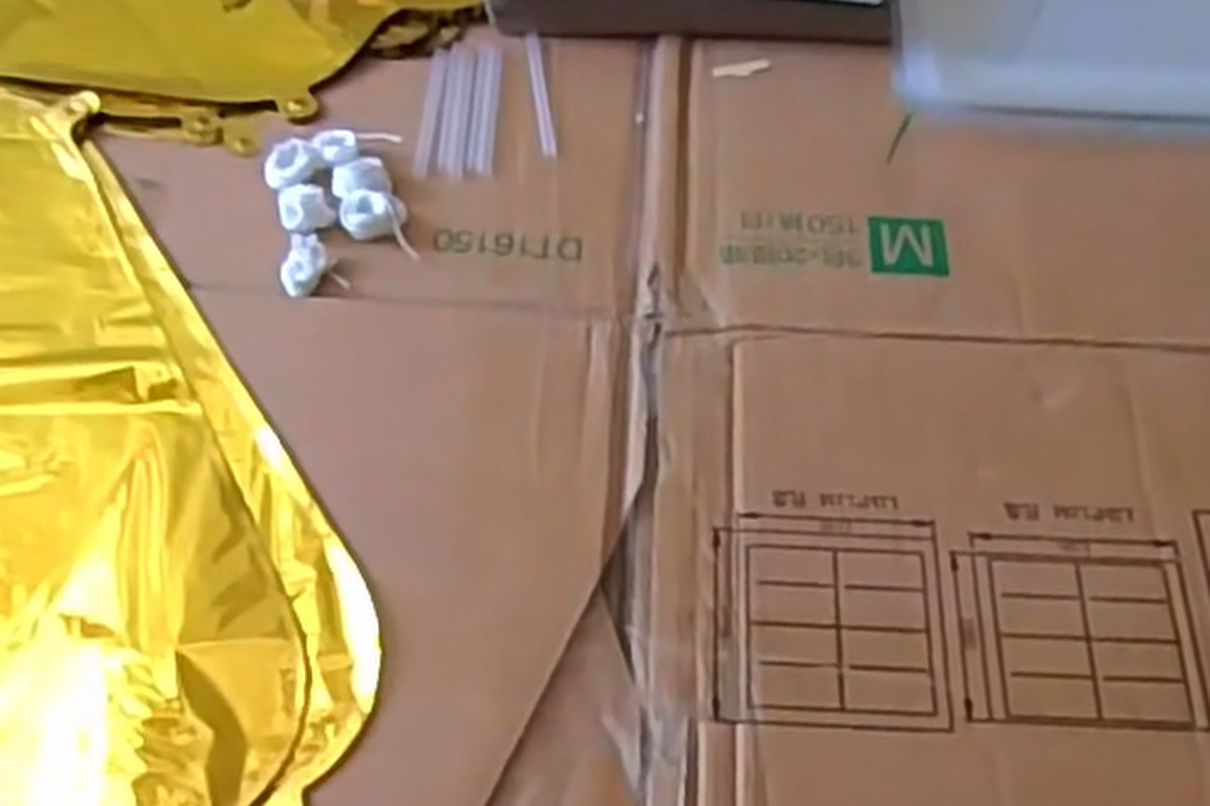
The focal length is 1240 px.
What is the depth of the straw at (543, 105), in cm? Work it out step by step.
Opposite edges: (531, 35), (550, 159)
True size ~ 5.8 cm
Apparent size = sqrt((550 - 531)**2 + (159 - 35)**2) = 125 px
Distance from the camera = focal length * true size / apparent size = 1240 * 5.8 / 125 = 57.5 cm
